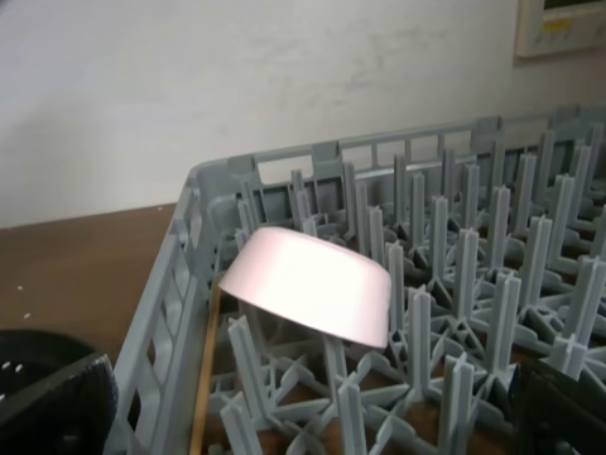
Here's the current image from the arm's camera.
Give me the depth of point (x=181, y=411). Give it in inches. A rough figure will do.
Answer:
10
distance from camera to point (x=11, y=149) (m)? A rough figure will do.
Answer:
0.58
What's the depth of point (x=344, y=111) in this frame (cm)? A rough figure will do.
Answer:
59
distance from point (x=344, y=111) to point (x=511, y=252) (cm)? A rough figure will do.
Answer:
31
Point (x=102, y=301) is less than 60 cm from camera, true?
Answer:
Yes
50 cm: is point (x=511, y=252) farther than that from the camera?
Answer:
No
